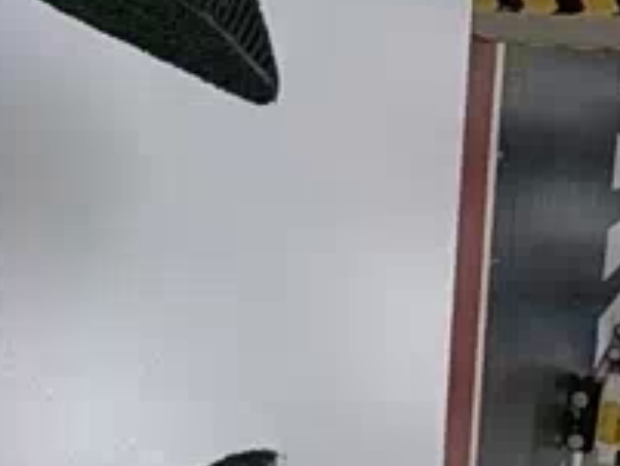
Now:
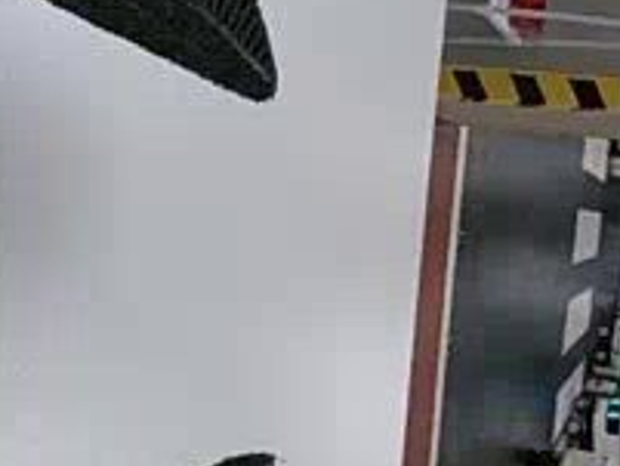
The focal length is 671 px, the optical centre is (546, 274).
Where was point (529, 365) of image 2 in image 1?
[569, 293]
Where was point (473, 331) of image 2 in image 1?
[514, 256]
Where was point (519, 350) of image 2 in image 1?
[560, 276]
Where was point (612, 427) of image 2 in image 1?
out of view
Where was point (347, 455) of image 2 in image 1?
[399, 298]
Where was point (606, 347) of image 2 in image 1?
out of view
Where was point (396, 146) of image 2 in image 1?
out of view
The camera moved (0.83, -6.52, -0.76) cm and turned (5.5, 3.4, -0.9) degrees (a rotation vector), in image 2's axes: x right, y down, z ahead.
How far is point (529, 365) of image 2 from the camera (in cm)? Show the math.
Match in image 1: (569, 293)
Lens distortion: small
Corrected for the turn = (569, 293) rotated by (-5.5, -3.4, 0.9) degrees = (528, 358)
Parallax in y = 358 - 365 = -7 px, too small to triangulate
Depth by eye ≈ 525.7 cm
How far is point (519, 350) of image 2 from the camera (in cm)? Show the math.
Match in image 1: (560, 276)
Lens distortion: small
Corrected for the turn = (560, 276) rotated by (-5.5, -3.4, 0.9) degrees = (520, 341)
Parallax in y = 341 - 350 = -9 px, too small to triangulate
Depth by eye ≈ 488.9 cm
